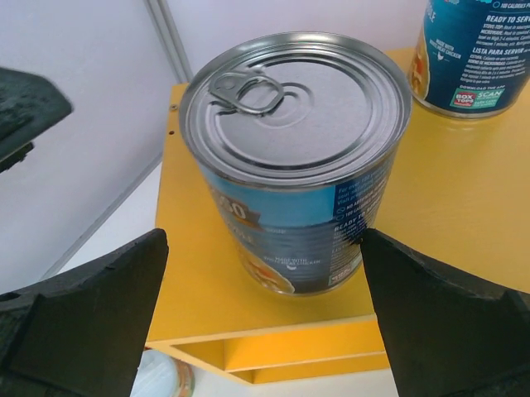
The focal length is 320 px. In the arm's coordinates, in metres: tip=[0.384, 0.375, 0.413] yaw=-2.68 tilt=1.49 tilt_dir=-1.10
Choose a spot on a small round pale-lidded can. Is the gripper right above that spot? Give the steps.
Small round pale-lidded can: pixel (295, 117)
Where the gripper would land: (263, 234)
Gap right in the image: about 0.018 m
Gap up in the image: about 0.021 m
Image right, in the arm's axes = (cos(yaw), sin(yaw)) = (cos(-2.68), sin(-2.68)) = (-0.895, -0.445)
Image up, in the arm's axes = (-sin(yaw), cos(yaw)) = (0.445, -0.895)
Move = gap right * image right + gap up * image up = 0.018 * (-0.895, -0.445) + 0.021 * (0.445, -0.895) = (-0.007, -0.027) m
Goal = tip + move = (0.384, 0.375) + (-0.007, -0.027) = (0.377, 0.348) m
Distance to move = sqrt((-0.007)^2 + (-0.027)^2) = 0.028 m
Lined up (within 0.02 m)? 0.028 >= 0.02, so no
